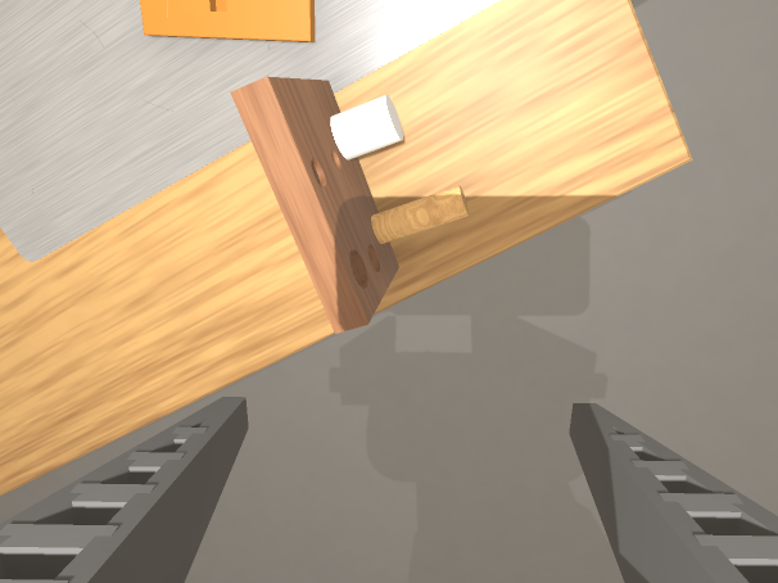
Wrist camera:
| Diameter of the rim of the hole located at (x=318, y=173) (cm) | 1.6 |
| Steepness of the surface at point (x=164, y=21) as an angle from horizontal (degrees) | 0 |
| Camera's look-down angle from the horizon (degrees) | 68 |
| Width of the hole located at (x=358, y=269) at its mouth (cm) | 2.3 |
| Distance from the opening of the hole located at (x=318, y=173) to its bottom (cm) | 0.4 |
